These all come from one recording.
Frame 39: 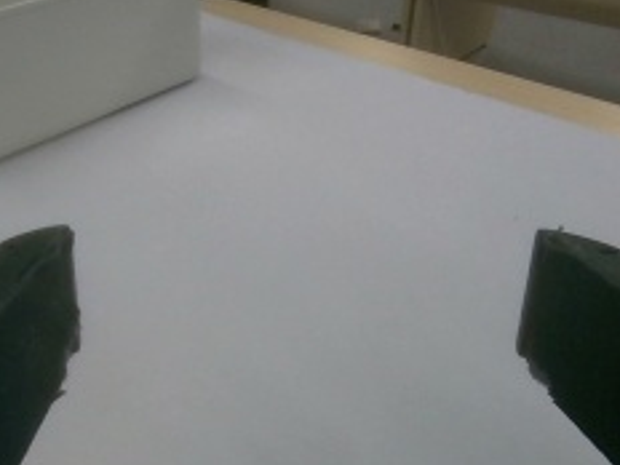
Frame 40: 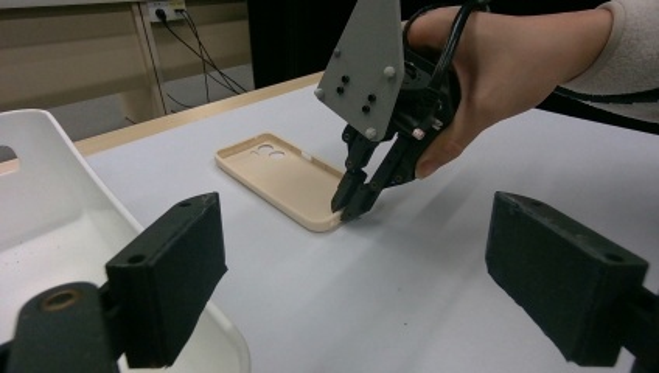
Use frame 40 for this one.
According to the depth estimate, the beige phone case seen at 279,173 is 14.1 in from the camera.
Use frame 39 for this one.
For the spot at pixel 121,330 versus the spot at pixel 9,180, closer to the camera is the spot at pixel 121,330.
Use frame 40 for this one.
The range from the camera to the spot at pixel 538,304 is 3.1 in.
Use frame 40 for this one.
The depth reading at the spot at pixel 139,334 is 2.6 in.
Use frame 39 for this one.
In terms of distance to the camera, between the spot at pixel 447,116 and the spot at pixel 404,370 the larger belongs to the spot at pixel 447,116.
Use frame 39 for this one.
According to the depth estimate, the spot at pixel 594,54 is 80.3 in from the camera.
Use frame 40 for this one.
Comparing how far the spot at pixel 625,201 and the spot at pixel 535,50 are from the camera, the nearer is the spot at pixel 535,50.
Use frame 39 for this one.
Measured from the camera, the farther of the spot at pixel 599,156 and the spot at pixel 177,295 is the spot at pixel 599,156.
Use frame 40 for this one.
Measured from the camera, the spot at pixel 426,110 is 8.2 in away.
